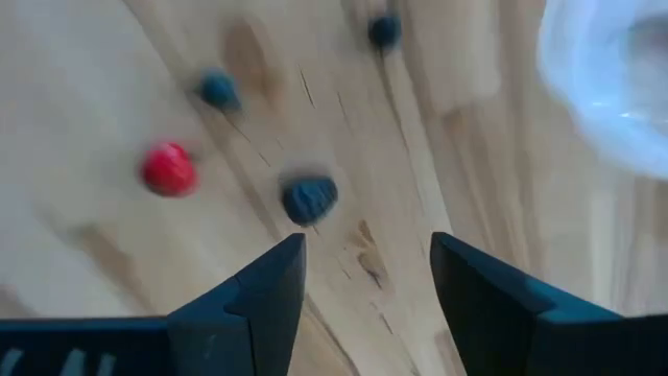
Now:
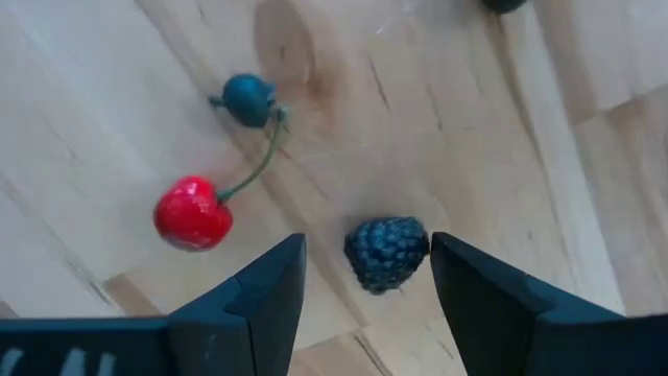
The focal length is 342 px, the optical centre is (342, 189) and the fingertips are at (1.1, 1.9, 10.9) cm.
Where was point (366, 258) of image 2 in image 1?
[298, 208]
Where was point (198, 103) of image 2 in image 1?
[176, 92]
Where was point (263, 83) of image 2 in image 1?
[230, 82]
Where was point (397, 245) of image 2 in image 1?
[319, 199]
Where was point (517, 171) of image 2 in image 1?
[392, 152]
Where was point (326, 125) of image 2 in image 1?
[270, 114]
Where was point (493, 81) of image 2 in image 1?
[377, 92]
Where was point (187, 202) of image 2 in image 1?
[170, 161]
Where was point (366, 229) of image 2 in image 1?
[298, 189]
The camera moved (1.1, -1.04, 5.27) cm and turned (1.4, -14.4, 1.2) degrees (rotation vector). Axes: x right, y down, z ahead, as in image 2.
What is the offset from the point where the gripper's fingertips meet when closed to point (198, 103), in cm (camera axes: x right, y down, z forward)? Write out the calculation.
Same point in image 1: (176, 92)
Lens distortion: small
Without the rotation = (176, 92) rotated by (-1.4, 14.4, -1.2) degrees = (271, 111)
Parallax in x = 271 − 198 = 73 px
Pixels from centre = 271 − 342 = -71 px
Depth = (focal length × move right − pixels from centre × move ahead) / parallax = (342 × 1.1 − (-71) × 5.27) / 73 = (376.2 − (-374.17)) / 73 = 750.37 / 73 = 10.3 cm
Right of the camera = (x − centre x) × depth / focal length = (198 − 342) × 10.3 / 342 = -4.3 cm
Down from the camera = (y − centre y) × depth / focal length = (103 − 189) × 10.3 / 342 = -2.6 cm
From the fingertips = (right, down, depth) − fingertips = (-4.3, -2.6, 10.3) − (1.1, 1.9, 10.9) = (-5.4, -4.5, -0.6) cm
Between the fingers? no
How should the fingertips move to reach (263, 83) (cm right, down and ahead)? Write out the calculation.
Same point in image 1: (230, 82)
Lens distortion: small
Without the rotation = (230, 82) rotated by (-1.4, 14.4, -1.2) degrees = (318, 97)
Parallax in x = 318 − 263 = 55 px
Pixels from centre = 318 − 342 = -24 px
Depth = (focal length × move right − pixels from centre × move ahead) / parallax = (342 × 1.1 − (-24) × 5.27) / 55 = (376.2 − (-126.48)) / 55 = 502.68 / 55 = 9.1 cm
Right of the camera = (x − centre x) × depth / focal length = (263 − 342) × 9.1 / 342 = -2.1 cm
Down from the camera = (y − centre y) × depth / focal length = (83 − 189) × 9.1 / 342 = -2.8 cm
From the fingertips = (right, down, depth) − fingertips = (-2.1, -2.8, 9.1) − (1.1, 1.9, 10.9) = (-3.2, -4.7, -1.8) cm
Between the fingers? no
